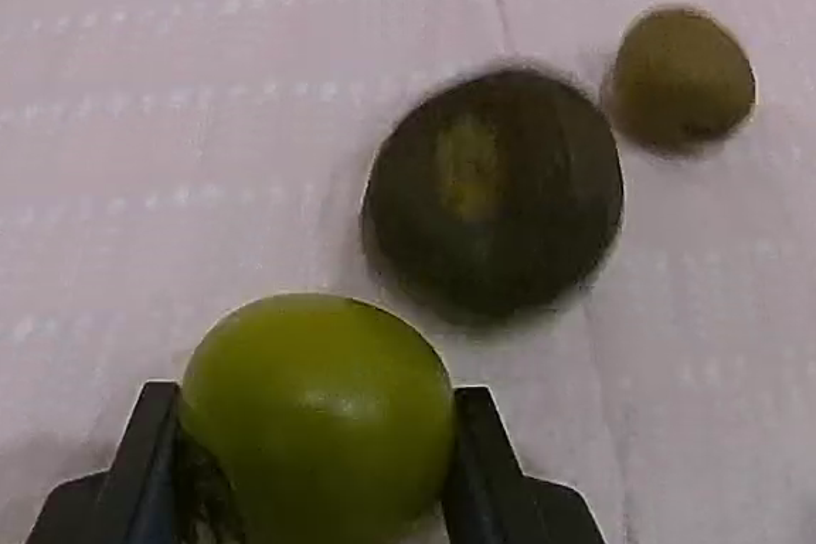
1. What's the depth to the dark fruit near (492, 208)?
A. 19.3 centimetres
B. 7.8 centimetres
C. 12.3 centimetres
C. 12.3 centimetres
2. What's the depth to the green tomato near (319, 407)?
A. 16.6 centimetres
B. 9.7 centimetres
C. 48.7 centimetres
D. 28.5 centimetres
B. 9.7 centimetres
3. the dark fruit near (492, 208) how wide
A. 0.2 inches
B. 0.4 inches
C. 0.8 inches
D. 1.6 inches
D. 1.6 inches
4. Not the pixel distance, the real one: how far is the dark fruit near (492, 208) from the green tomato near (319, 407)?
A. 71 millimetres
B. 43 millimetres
B. 43 millimetres
